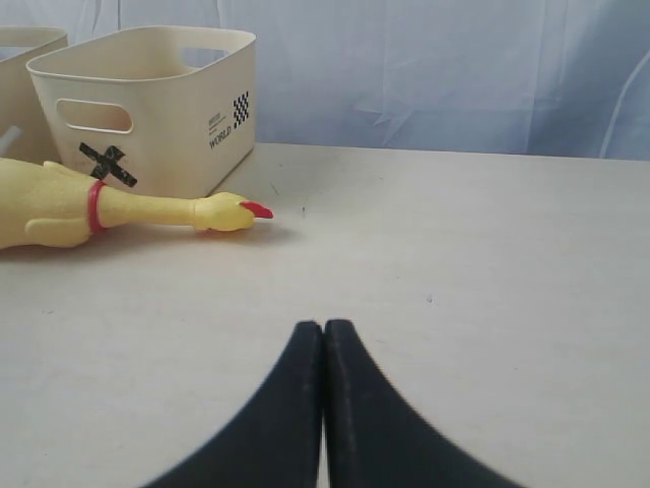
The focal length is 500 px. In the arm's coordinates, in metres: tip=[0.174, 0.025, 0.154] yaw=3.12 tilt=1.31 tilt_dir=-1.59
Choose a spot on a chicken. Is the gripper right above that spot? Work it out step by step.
Chicken: pixel (55, 205)
Where the gripper would land: below the picture
Error right in the picture ≈ -0.234 m
Error up in the picture ≈ 0.298 m
Picture right, in the arm's axes = (cos(yaw), sin(yaw)) = (cos(3.12), sin(3.12)) = (-1.000, 0.022)
Picture up, in the arm's axes = (-sin(yaw), cos(yaw)) = (-0.022, -1.000)
Move = error right * picture right + error up * picture up = -0.234 * (-1.000, 0.022) + 0.298 * (-0.022, -1.000) = (0.227, -0.303) m
New position = tip + move = (0.174, 0.025) + (0.227, -0.303) = (0.401, -0.278) m
Length of the move = sqrt(0.227^2 + (-0.303)^2) = 0.379 m
Lined up (within 0.02 m)? 0.379 >= 0.02, so no
